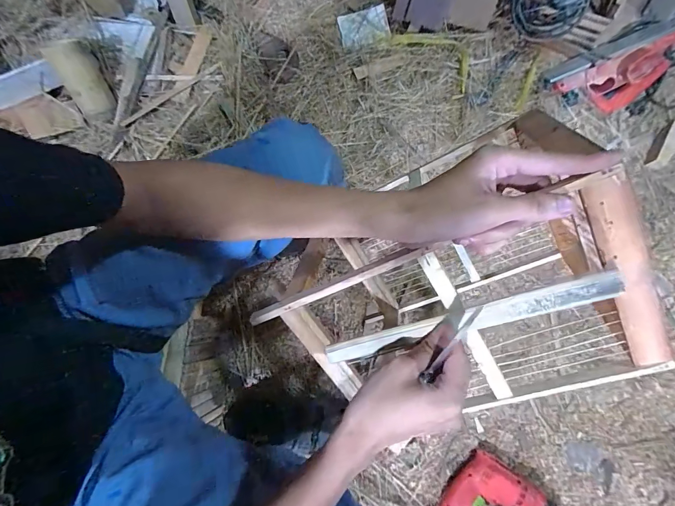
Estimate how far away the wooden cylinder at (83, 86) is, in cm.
83.5
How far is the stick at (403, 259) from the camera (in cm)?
31.6
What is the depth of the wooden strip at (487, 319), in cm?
32.6
